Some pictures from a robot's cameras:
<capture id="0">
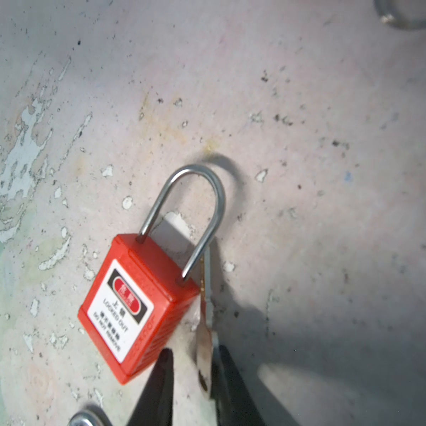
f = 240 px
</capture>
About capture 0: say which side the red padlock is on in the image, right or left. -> left
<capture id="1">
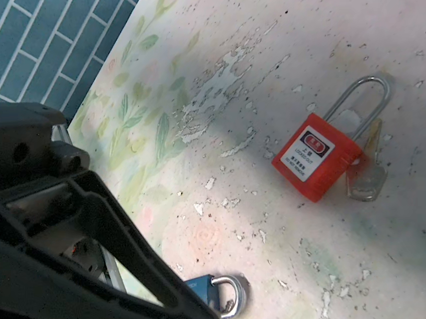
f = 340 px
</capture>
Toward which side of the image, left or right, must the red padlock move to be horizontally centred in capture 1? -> left
